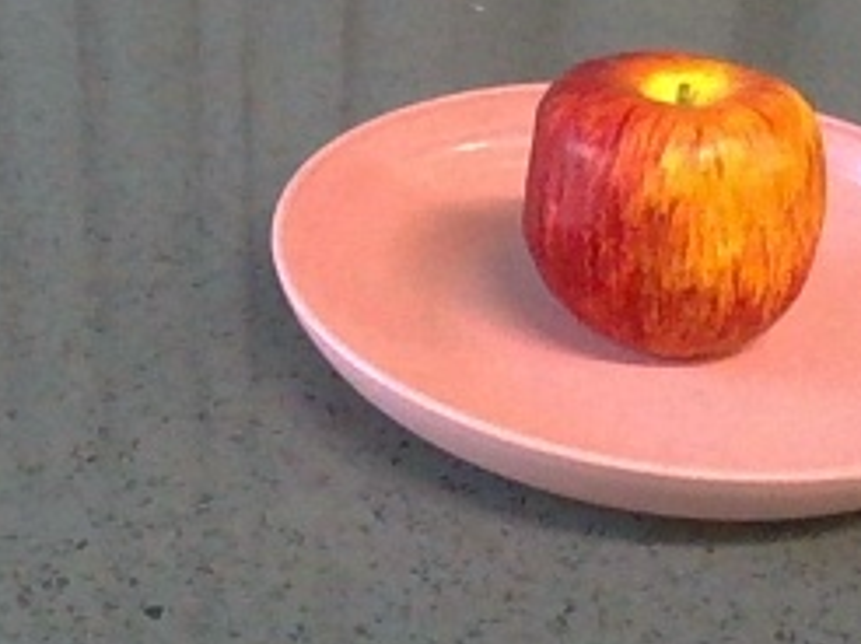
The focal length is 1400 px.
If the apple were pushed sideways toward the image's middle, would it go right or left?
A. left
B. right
A
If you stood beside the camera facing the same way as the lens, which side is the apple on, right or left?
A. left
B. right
B
